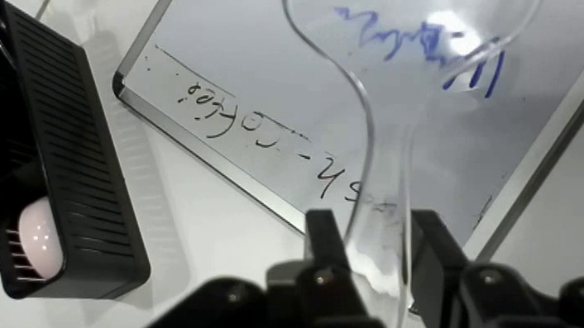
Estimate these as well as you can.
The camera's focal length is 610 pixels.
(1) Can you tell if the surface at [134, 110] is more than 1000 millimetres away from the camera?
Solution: No.
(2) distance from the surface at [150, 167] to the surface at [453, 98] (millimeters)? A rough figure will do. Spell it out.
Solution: Two hundred fifty-five millimetres.
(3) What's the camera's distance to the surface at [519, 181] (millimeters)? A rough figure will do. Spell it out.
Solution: Four hundred three millimetres.
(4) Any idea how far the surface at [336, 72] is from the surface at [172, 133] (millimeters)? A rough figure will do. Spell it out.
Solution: One hundred fifty millimetres.
